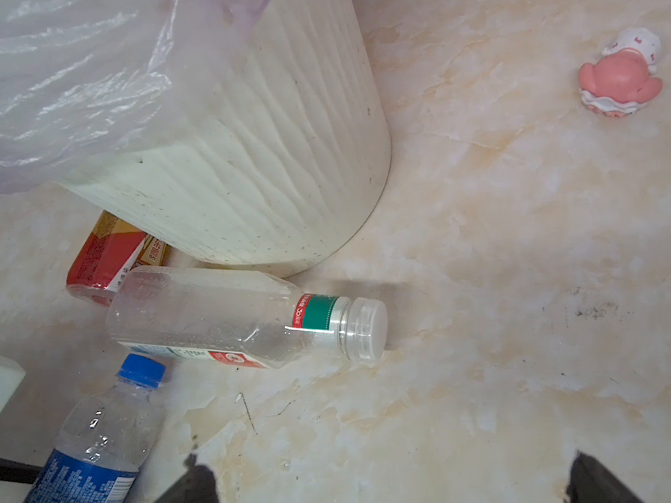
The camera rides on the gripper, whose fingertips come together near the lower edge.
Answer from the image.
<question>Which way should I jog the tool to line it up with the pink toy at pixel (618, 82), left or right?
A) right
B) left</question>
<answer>A</answer>
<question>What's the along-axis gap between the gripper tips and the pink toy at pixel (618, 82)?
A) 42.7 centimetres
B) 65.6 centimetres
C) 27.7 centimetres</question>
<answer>C</answer>
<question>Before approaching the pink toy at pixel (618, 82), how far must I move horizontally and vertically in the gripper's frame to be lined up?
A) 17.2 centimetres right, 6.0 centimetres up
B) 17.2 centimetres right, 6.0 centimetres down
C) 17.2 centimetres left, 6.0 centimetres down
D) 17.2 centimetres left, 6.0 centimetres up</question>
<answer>A</answer>
